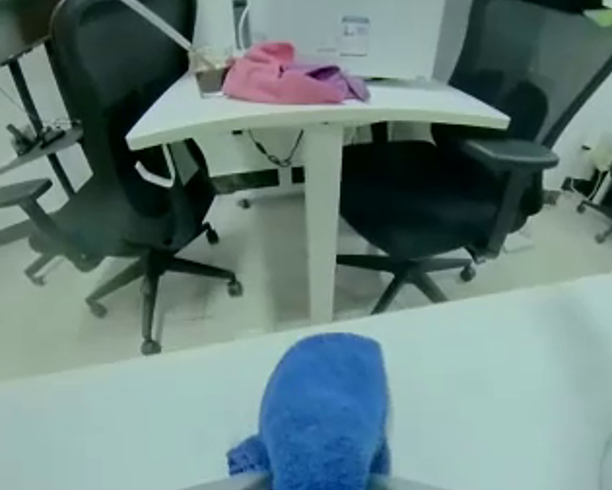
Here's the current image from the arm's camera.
1. distance from camera to the blue cloth near (325, 409)?
[A] 1.5 in
[B] 2.3 in
[C] 3.5 in
[D] 1.0 in
[C] 3.5 in
2. closer to camera: the point at (61, 356) or the white table near (525, 370)?
[A] the white table near (525, 370)
[B] the point at (61, 356)
[A] the white table near (525, 370)
3. quick check: the point at (164, 96) or the point at (164, 193) closer to cam?
[A] the point at (164, 96)
[B] the point at (164, 193)
[A] the point at (164, 96)
4. What's the distance from my viewpoint to the point at (109, 187)?
[A] 27.2 in
[B] 16.7 in
[A] 27.2 in
